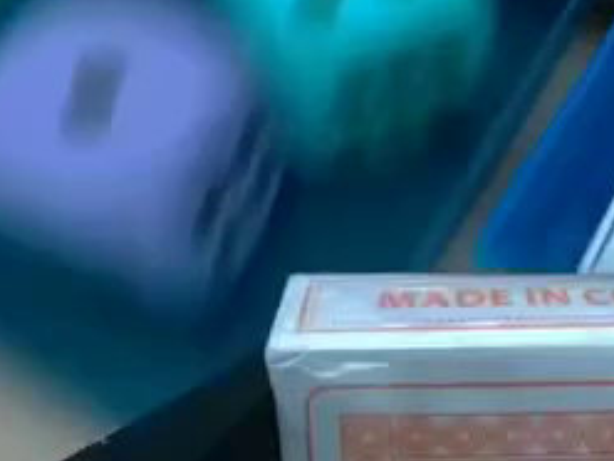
how far apart point column 342, row 159 and point column 543, row 169
Give it in cm. Answer: about 9.1 cm
Please report the distance between the lens and point column 543, row 169. Give it in cm. Answer: about 26.2 cm
depth of point column 397, row 45
Give it in cm. Answer: about 27.3 cm
